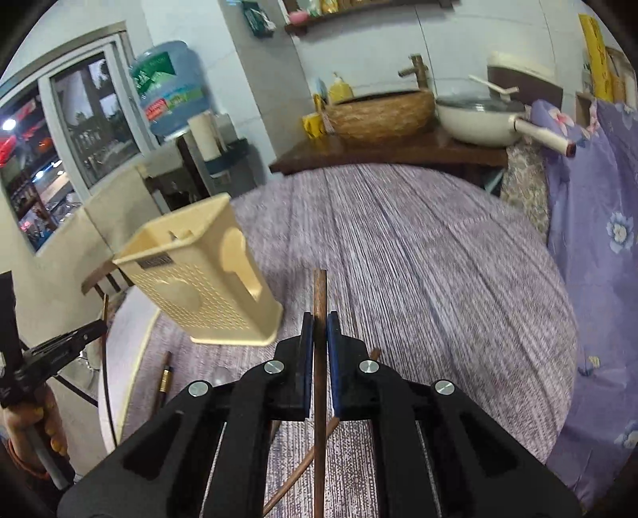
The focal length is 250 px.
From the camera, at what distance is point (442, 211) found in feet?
1.159

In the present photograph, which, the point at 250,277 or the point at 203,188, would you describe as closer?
the point at 250,277

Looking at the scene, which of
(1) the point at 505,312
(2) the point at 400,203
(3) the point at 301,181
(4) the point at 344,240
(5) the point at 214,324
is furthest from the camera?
(3) the point at 301,181

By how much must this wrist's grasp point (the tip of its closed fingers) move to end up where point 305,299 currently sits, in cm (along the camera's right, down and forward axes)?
(-1.8, 1.5, 17.0)

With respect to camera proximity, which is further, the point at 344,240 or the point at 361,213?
the point at 361,213

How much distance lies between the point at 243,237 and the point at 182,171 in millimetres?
713

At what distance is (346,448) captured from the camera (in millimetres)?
155

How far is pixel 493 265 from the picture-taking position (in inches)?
9.67

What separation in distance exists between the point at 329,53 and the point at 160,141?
0.879 m

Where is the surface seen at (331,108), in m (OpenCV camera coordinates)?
(0.037, -0.469, 0.670)

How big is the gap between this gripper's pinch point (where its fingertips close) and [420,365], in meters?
0.127

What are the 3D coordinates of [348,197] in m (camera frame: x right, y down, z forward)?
(0.056, -0.115, 0.465)

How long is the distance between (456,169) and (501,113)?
22.2 centimetres

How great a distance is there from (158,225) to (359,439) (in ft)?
0.991

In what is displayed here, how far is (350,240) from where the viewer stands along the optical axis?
0.361 metres

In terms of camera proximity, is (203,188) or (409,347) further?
(203,188)

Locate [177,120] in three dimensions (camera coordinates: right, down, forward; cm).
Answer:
(-53.2, -51.3, 70.1)

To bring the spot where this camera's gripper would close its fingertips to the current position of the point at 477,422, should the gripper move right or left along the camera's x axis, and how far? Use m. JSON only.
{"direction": "right", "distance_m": 0.041}

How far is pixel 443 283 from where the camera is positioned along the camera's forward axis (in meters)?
0.252

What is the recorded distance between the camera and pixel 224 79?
0.707 meters

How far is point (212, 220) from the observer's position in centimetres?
17.8

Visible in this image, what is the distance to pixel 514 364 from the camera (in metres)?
0.155

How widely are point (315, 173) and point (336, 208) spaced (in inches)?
8.45

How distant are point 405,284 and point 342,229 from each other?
153 mm

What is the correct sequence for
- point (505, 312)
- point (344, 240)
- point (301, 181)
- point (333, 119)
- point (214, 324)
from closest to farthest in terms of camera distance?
point (505, 312) → point (214, 324) → point (344, 240) → point (301, 181) → point (333, 119)

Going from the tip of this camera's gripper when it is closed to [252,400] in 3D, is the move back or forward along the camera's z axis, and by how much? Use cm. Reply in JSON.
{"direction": "back", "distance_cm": 7.2}

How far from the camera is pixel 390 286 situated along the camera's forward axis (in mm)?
276
